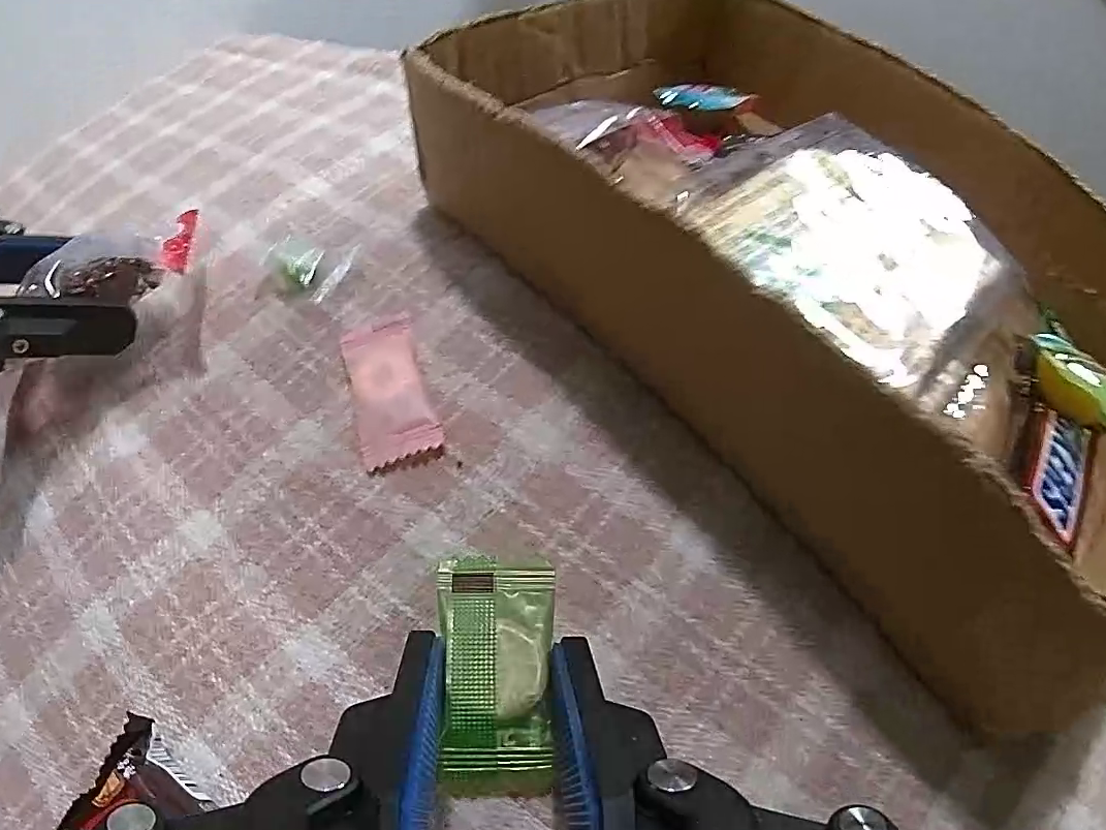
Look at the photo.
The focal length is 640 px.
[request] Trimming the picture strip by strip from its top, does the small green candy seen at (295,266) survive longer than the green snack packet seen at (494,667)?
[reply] no
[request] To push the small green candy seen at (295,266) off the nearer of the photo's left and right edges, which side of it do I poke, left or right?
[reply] right
